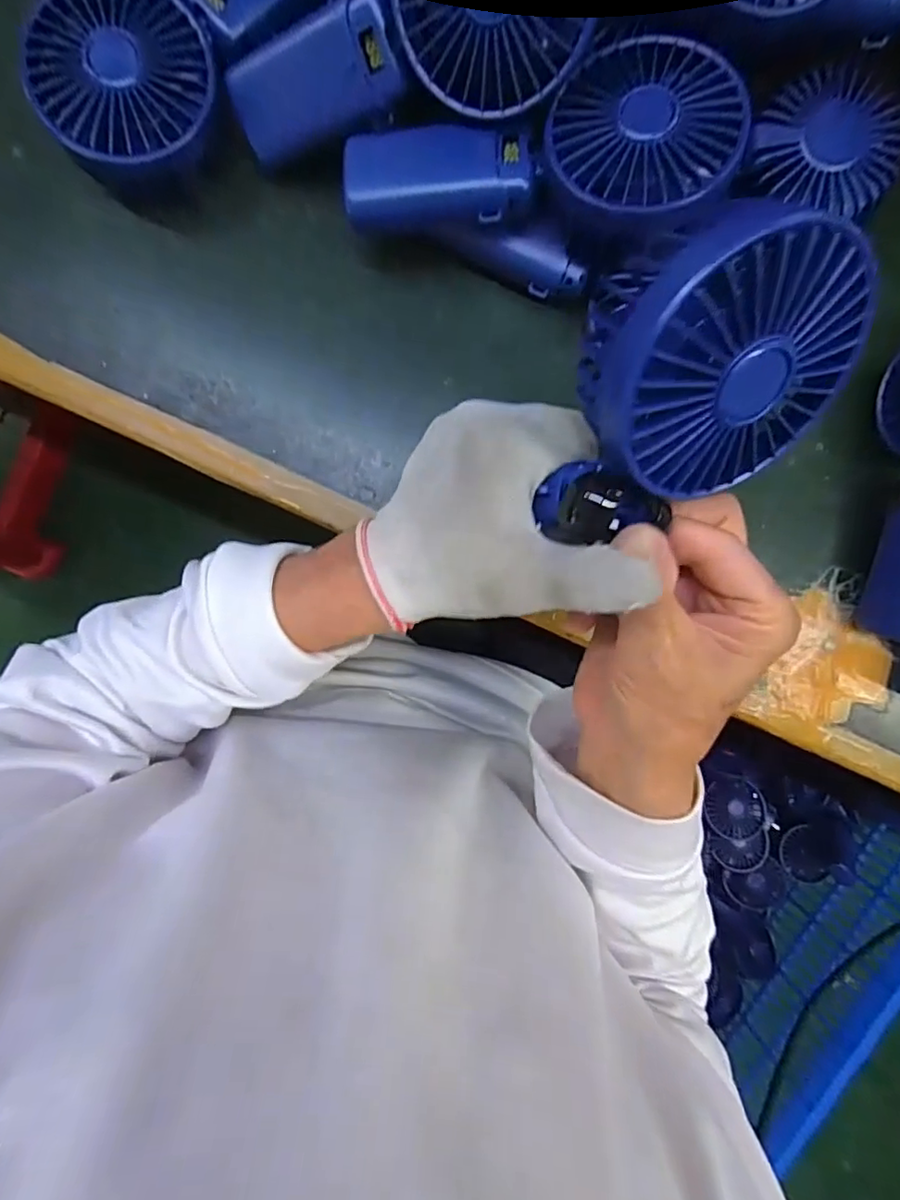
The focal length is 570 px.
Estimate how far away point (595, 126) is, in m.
0.256
